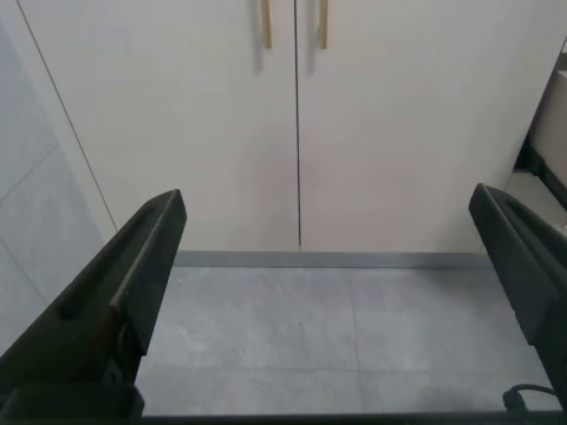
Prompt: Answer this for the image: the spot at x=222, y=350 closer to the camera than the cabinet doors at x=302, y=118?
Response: no

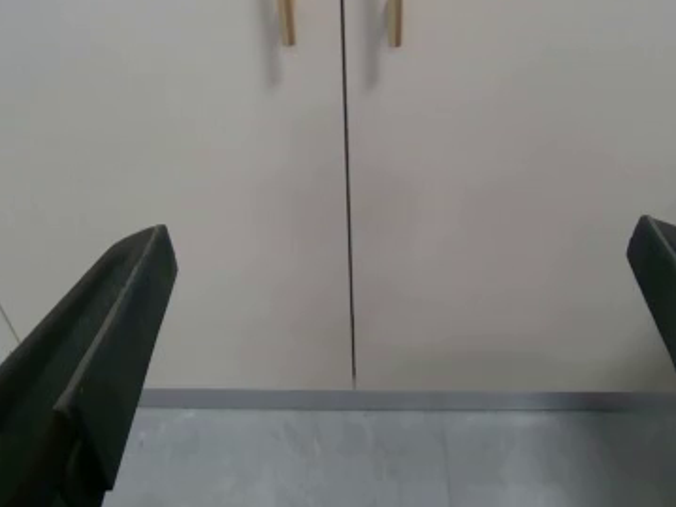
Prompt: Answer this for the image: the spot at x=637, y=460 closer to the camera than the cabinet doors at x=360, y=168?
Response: no

